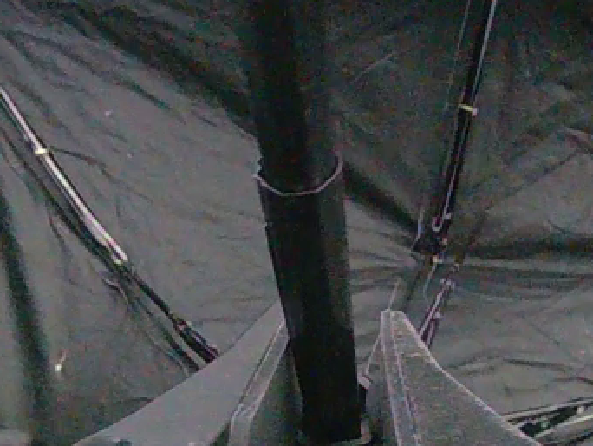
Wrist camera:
1. In three-dimensional space, how far apart are the surface at <250, 412> and the surface at <552, 7>? Reply in plain English.
My estimate is 306 millimetres.
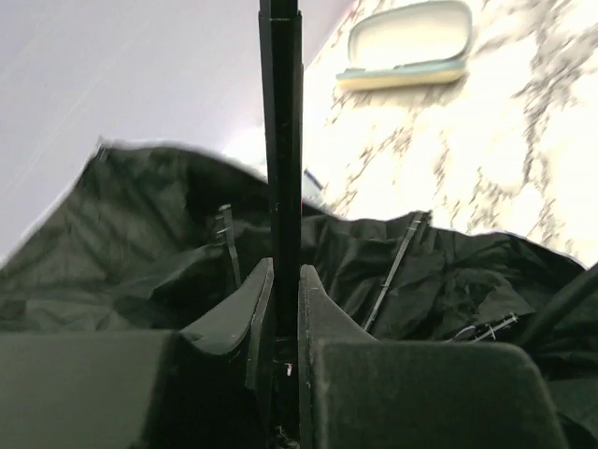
2. In three-dimensional space, how far apart are the surface at <389, 364> and the surface at <137, 199>? Reply in plain English.
My estimate is 334 millimetres.
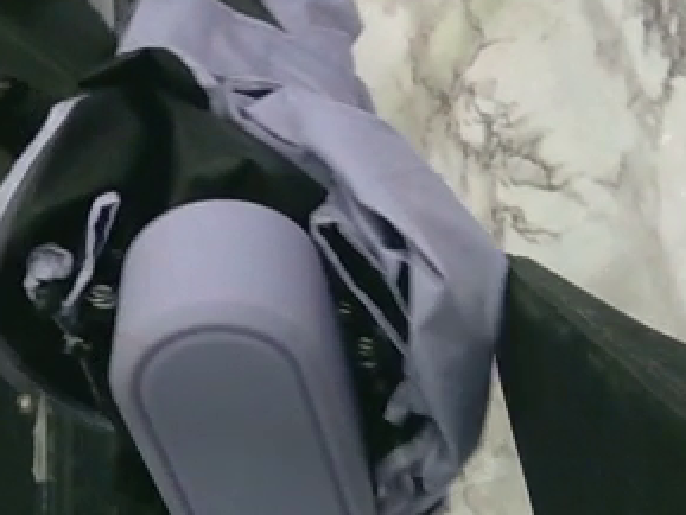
3. In three-dimensional space, how far apart are the surface at <596, 350> and the surface at <442, 404>? Reply in plain English.
My estimate is 33 millimetres.
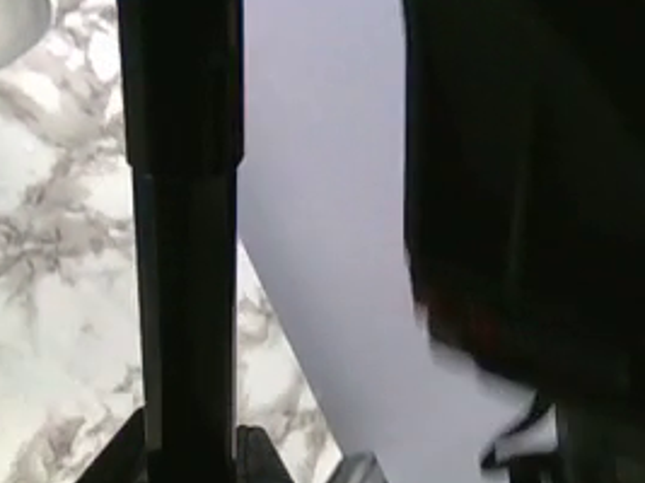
4. In three-dimensional space, how far apart are the surface at <421, 191> and the surface at <609, 71>? Reply in plain English.
My estimate is 46 millimetres.
